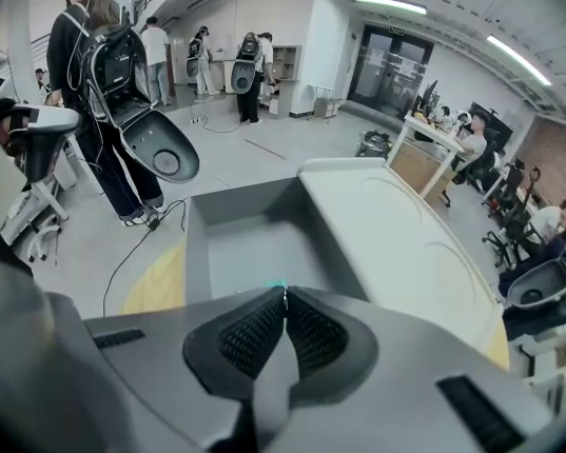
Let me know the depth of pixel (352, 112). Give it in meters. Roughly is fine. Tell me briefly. 3.4m from the camera.
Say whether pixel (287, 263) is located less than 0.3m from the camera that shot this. yes
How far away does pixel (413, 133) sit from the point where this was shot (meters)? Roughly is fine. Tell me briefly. Maybe 2.0m.
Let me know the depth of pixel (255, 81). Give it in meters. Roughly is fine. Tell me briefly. Close to 1.7m.
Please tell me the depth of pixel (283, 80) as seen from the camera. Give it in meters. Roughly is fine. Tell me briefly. 1.9m or so.
